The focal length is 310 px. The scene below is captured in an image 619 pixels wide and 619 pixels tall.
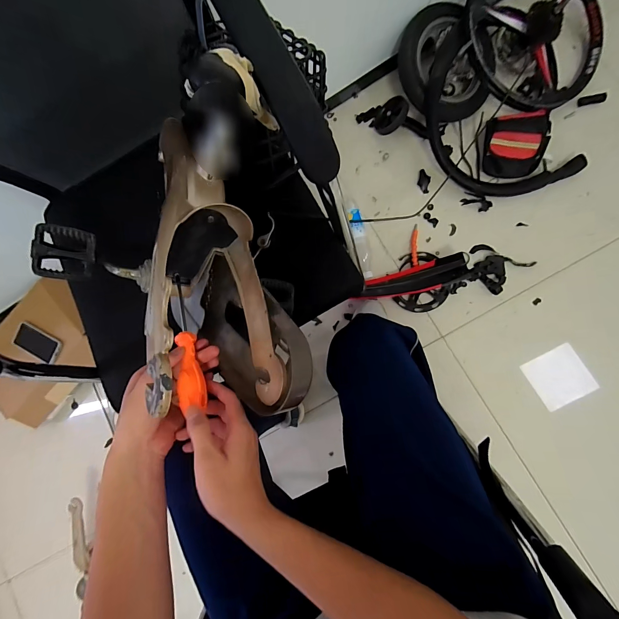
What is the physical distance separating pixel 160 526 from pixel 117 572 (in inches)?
1.77

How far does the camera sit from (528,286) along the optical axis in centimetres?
86.3

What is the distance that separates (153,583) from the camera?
0.940ft

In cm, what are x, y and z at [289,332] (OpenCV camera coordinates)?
(-2.0, 2.3, 31.4)

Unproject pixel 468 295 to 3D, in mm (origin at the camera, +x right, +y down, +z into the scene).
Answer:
(454, -39, 886)

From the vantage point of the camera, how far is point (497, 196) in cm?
89.1

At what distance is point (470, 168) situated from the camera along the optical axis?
3.016ft

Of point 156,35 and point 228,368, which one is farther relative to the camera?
point 156,35

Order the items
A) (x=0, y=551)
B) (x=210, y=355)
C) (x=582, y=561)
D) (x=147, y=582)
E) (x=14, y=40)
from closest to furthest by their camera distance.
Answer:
1. (x=147, y=582)
2. (x=210, y=355)
3. (x=14, y=40)
4. (x=582, y=561)
5. (x=0, y=551)

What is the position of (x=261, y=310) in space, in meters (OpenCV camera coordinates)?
(-0.056, 0.001, 0.362)

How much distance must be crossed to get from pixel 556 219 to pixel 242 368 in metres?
0.97

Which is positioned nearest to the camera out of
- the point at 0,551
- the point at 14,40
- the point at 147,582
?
the point at 147,582

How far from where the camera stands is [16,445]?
3.509 ft

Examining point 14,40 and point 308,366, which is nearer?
point 308,366

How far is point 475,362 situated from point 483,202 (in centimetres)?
45.5

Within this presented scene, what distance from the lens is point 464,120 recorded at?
92.3cm

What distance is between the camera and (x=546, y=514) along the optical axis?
786mm

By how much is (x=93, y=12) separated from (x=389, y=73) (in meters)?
0.80

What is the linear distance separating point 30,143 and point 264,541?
2.318ft

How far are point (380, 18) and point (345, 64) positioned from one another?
0.14 m

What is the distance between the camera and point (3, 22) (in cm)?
43.7

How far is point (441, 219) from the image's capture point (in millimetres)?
921

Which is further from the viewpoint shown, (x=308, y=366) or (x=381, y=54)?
(x=381, y=54)
